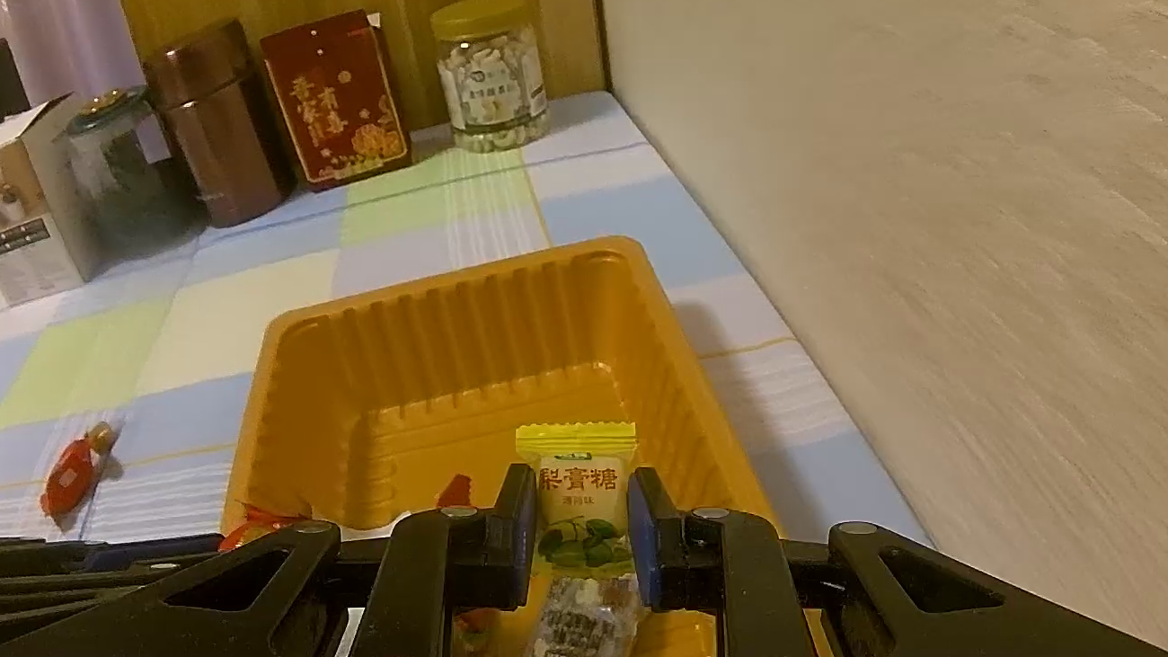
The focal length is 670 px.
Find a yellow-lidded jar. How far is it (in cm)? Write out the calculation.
Location: (491, 71)
Edges: (441, 82), (540, 64)
Size in pixels = sqrt((540 - 441)^2 + (82 - 64)^2) = 101 px
True size ≈ 9.5 cm
Distance from the camera = focal length * true size / size in pixels = 670 * 9.5 / 101 = 63.0 cm
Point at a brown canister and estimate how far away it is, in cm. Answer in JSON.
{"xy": [206, 87], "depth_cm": 53.8}
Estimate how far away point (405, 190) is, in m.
0.604
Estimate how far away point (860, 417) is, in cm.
32.6
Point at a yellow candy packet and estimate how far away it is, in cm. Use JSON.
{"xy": [580, 460], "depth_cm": 14.3}
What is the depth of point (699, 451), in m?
0.261
